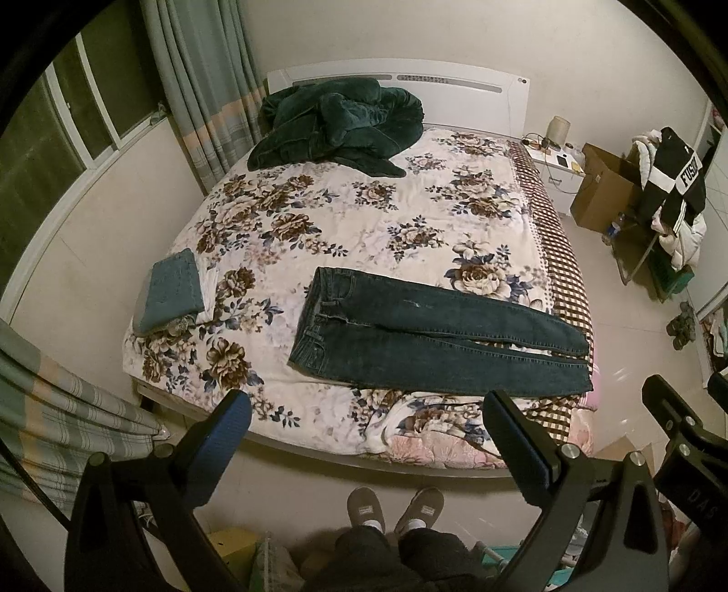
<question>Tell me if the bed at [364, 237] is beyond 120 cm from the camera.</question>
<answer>No</answer>
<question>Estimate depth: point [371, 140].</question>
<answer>The range from the camera to point [371, 140] is 111.8 cm.</answer>
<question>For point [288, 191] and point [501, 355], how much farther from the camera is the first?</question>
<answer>The range offset of point [288, 191] beyond point [501, 355] is 41.2 cm.</answer>
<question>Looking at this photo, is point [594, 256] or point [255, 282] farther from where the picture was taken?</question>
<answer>Comparing point [594, 256] with point [255, 282], the object at greater depth is point [594, 256].</answer>
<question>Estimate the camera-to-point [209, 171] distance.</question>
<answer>The camera sees point [209, 171] at a depth of 130.7 cm.</answer>
